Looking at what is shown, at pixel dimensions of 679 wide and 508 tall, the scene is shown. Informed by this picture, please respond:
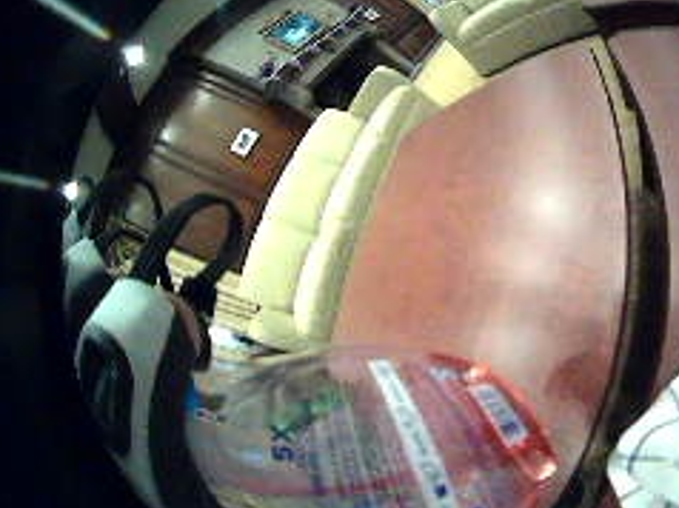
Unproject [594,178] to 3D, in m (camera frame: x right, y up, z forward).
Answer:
(0.220, 0.072, 0.094)

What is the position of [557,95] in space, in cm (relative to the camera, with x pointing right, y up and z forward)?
(26.9, 22.4, 14.0)

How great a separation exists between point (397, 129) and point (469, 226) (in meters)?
0.818

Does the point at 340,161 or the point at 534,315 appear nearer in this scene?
the point at 534,315

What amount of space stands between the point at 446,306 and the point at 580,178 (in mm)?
206

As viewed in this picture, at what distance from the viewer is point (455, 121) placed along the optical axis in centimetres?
35.9

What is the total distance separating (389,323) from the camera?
32.4cm

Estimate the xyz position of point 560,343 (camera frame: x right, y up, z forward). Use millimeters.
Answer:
(160, -73, 97)

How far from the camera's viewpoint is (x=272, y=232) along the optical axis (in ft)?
3.205

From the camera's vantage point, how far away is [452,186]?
0.296 m

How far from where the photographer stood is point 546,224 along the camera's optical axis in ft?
0.453

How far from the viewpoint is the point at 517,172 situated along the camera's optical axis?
186 mm

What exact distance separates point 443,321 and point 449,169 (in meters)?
0.254

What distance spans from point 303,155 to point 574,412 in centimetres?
117.8

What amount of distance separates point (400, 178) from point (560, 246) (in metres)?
0.409

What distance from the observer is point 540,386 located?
0.100 meters

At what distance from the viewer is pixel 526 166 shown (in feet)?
0.574

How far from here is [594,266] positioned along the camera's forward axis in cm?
8.6

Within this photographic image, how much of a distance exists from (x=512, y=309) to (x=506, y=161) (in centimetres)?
19.5

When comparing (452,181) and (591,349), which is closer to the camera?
(591,349)

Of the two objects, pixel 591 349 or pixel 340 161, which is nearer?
pixel 591 349

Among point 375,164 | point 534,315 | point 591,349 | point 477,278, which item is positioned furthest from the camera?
point 375,164

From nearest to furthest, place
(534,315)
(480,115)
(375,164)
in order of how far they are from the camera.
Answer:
(534,315) → (480,115) → (375,164)
